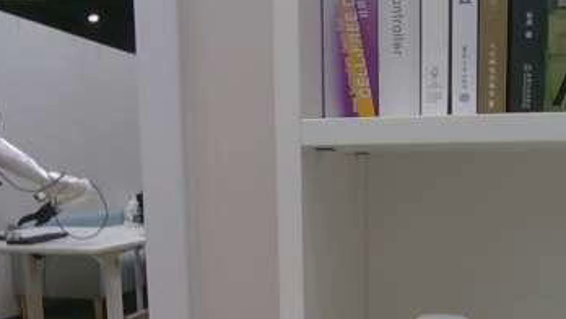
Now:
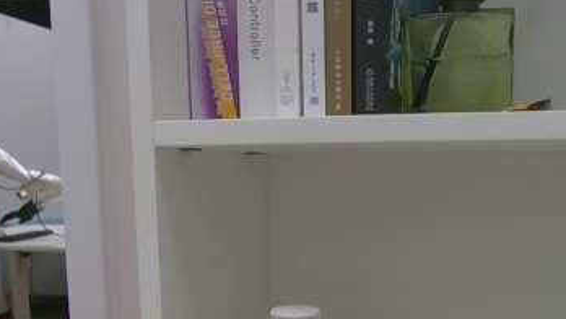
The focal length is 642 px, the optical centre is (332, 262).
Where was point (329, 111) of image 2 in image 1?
[480, 109]
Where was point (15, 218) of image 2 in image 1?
[32, 221]
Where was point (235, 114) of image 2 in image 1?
[373, 112]
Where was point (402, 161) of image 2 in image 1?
[514, 162]
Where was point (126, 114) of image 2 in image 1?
[213, 113]
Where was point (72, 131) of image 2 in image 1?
[155, 130]
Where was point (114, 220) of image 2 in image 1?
[199, 223]
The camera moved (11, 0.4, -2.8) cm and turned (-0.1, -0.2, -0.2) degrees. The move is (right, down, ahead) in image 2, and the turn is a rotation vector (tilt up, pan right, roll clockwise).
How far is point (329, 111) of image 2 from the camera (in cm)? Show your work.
In image 1: (480, 109)
Lens distortion: small
Corrected for the turn = (480, 109) rotated by (0.1, 0.2, 0.2) degrees = (483, 108)
Disparity in x = 483 - 329 = 154 px
Pixels from centre = 483 - 332 = 151 px
Depth = (focal length * move right - pixels from centre * move ahead) / disparity = (642 * 11 - 151 * (-2.8)) / 154 = (7062 - (-422.8)) / 154 = 7484.8 / 154 = 48.6 cm
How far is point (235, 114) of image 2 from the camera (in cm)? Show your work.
In image 1: (373, 112)
Lens distortion: small
Corrected for the turn = (373, 112) rotated by (0.1, 0.2, 0.2) degrees = (376, 111)
Disparity in x = 376 - 235 = 141 px
Pixels from centre = 376 - 332 = 44 px
Depth = (focal length * move right - pixels from centre * move ahead) / disparity = (642 * 11 - 44 * (-2.8)) / 141 = (7062 - (-123.2)) / 141 = 7185.2 / 141 = 51.0 cm
